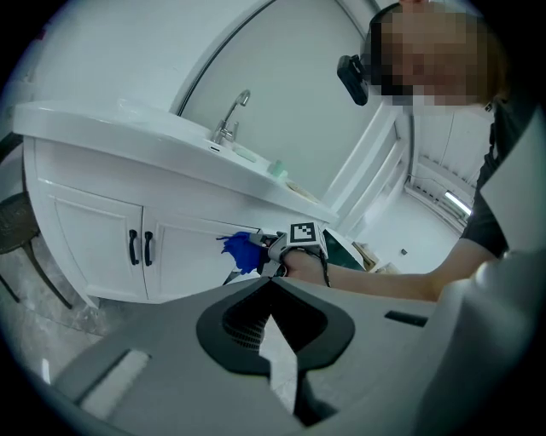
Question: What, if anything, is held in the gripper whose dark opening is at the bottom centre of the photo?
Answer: It doesn't appear to be holding any object.

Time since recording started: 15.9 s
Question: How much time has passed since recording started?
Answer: 15.9 seconds have passed since recording started.

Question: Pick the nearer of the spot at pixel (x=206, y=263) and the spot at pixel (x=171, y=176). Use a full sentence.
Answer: Of the spot at pixel (x=206, y=263) and the spot at pixel (x=171, y=176), the shallower in depth is the spot at pixel (x=171, y=176).

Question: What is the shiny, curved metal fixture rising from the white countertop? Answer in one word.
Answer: Faucet

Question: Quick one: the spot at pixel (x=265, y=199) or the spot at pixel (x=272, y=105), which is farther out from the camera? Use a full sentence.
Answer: Between the spot at pixel (x=272, y=105) and the spot at pixel (x=265, y=199), the object deeper in the scene is the spot at pixel (x=272, y=105).

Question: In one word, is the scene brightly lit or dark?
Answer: Bright

